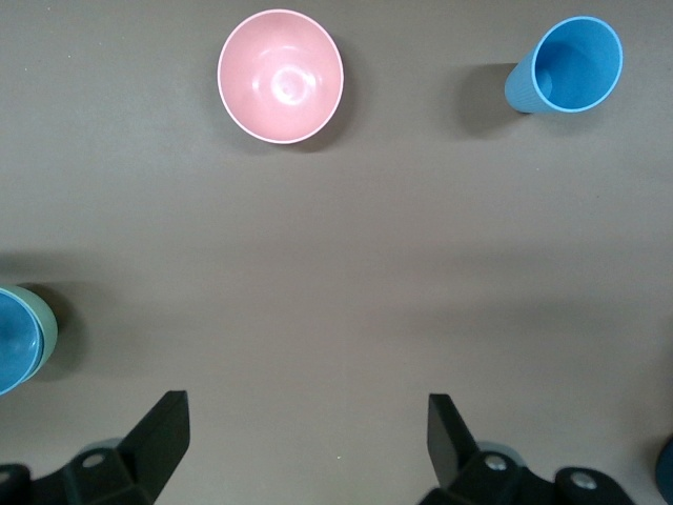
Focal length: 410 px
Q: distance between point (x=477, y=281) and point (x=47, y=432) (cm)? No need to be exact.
Roughly 65 centimeters.

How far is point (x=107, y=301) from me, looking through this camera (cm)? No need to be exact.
That's 55 centimeters.

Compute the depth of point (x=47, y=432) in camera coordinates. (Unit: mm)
I'd estimate 588 millimeters.

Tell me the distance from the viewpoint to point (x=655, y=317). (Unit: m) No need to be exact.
0.52 meters or so.

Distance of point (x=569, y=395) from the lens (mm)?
It's 548 millimeters away.

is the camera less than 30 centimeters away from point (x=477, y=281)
no

